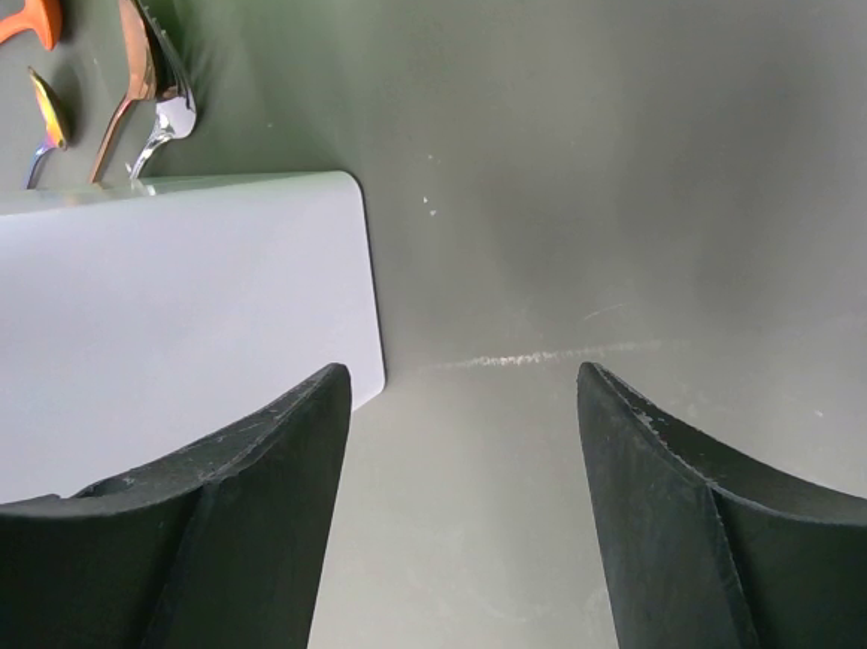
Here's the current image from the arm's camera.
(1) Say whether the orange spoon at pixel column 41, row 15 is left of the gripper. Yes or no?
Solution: Yes
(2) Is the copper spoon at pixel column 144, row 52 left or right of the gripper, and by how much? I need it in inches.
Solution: Left 5.3 in
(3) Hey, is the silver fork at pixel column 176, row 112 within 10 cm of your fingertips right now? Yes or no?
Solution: No
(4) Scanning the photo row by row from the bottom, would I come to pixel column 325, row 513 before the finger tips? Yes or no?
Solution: Yes
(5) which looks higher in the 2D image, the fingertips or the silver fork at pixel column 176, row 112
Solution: The silver fork at pixel column 176, row 112
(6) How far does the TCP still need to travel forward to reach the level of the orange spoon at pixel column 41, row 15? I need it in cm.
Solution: Approx. 19.2 cm
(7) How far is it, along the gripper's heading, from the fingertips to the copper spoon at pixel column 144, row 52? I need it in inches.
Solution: Approx. 6.1 in
